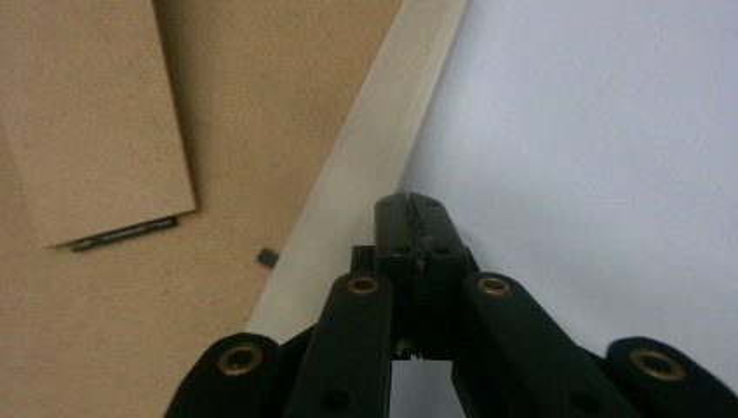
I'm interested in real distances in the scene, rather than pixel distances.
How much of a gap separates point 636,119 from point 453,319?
4.80 inches

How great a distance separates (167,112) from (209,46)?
0.134 feet

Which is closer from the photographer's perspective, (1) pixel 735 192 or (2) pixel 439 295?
(2) pixel 439 295

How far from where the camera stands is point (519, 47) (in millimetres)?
160

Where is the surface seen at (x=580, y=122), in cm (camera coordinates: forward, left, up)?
(14.4, -8.1, 3.3)

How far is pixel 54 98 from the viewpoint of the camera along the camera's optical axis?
147 mm

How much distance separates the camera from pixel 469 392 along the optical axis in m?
0.070

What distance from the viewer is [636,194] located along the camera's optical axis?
13.3 cm

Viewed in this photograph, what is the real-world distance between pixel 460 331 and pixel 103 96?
0.159 metres

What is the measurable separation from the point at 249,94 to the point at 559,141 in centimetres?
12.7

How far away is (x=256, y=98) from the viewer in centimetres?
16.3

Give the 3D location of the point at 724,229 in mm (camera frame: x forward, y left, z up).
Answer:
(127, -120, -7)

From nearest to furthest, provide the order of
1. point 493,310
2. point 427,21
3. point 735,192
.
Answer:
1. point 493,310
2. point 735,192
3. point 427,21

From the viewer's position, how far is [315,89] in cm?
16.4

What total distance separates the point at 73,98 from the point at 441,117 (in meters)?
0.143

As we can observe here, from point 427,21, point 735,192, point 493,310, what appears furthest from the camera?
point 427,21

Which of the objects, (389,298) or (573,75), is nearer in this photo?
(389,298)

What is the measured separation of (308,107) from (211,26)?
6.2cm

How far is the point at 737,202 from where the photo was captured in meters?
0.130

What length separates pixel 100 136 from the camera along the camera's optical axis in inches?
5.73

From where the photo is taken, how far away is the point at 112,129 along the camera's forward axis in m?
0.147

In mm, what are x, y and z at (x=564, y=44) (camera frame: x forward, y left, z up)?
(161, -84, 70)

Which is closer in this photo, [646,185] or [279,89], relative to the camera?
[646,185]
